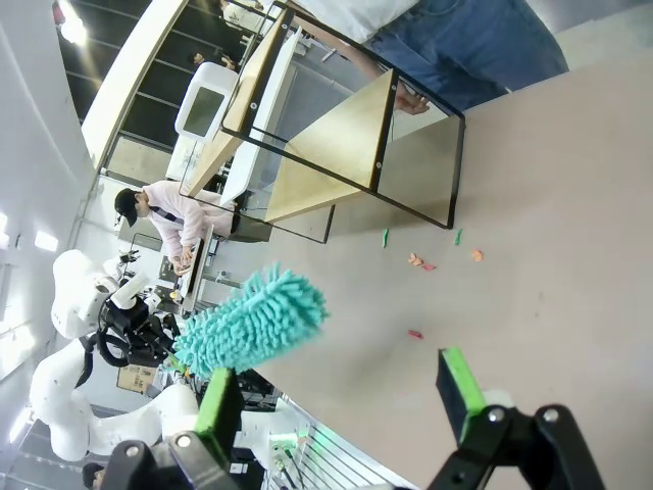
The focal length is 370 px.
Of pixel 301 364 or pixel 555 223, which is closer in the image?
pixel 555 223

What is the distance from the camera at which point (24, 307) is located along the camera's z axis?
3226 mm

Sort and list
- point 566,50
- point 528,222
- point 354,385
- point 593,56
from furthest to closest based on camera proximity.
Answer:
point 566,50 > point 593,56 > point 354,385 > point 528,222

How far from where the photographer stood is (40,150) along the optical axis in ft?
8.423

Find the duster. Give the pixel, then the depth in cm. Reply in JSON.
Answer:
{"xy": [250, 322], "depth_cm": 46.2}

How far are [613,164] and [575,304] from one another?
166 millimetres

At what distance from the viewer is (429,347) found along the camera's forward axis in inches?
19.97

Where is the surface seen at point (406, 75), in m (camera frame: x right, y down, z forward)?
(0.117, -0.262, 0.493)

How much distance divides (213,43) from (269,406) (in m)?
5.202

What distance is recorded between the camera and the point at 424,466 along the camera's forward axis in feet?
1.433

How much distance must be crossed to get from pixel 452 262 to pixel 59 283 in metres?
0.732

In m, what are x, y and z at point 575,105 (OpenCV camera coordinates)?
(0.325, -0.192, 0.377)

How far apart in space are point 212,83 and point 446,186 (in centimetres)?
39.6

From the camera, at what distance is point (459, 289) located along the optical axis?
1.608ft

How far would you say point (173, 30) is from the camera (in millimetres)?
4603

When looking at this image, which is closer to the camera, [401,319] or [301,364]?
[401,319]

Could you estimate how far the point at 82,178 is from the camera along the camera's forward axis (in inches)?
164.27

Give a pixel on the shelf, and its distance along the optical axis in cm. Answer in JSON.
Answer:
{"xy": [337, 153], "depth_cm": 57.4}

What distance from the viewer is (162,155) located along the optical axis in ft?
16.176
